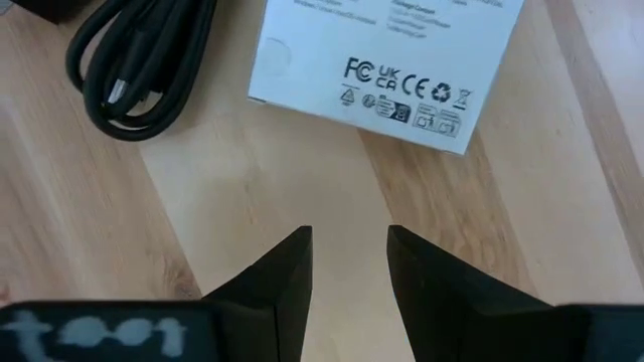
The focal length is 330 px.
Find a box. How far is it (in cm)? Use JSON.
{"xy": [378, 64], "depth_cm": 11.4}
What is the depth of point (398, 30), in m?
0.111
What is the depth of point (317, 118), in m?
0.135
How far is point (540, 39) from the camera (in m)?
0.135
